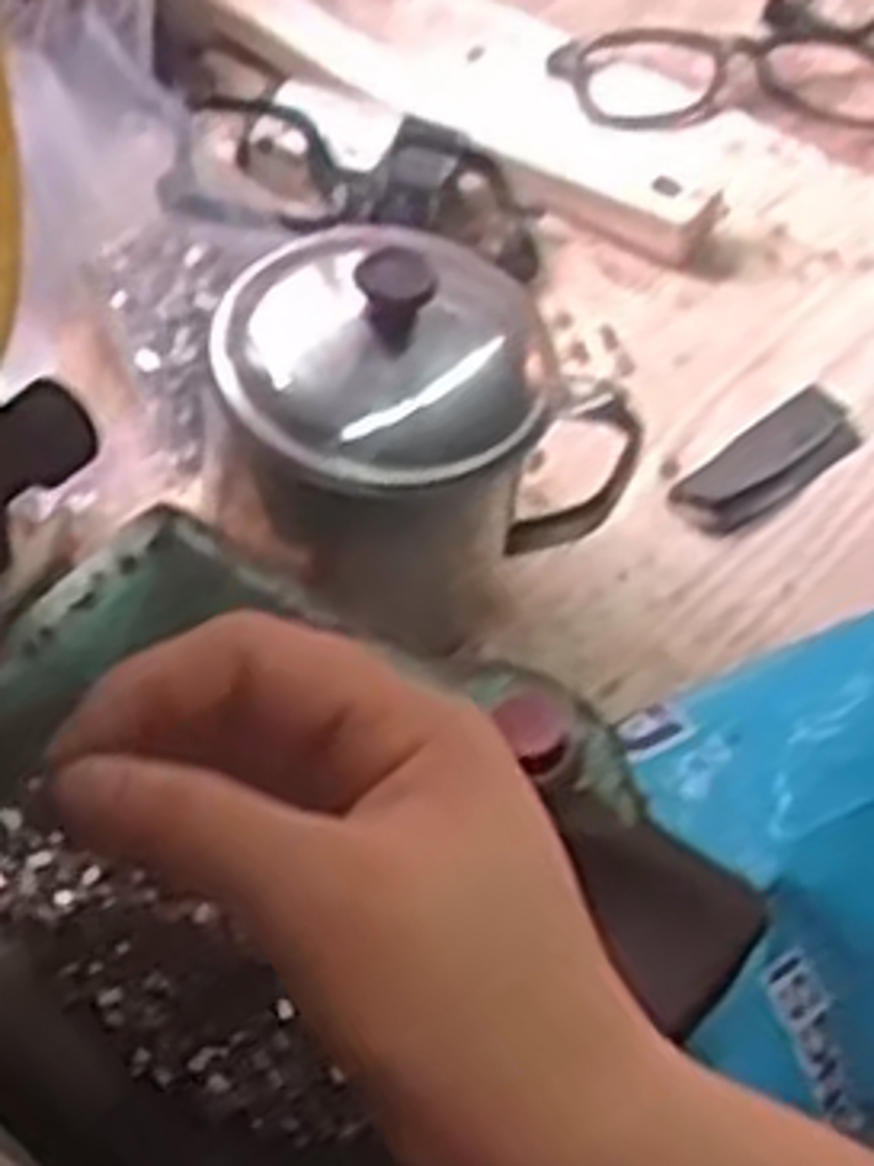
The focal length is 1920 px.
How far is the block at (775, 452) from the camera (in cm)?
61.5
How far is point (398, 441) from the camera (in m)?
0.500
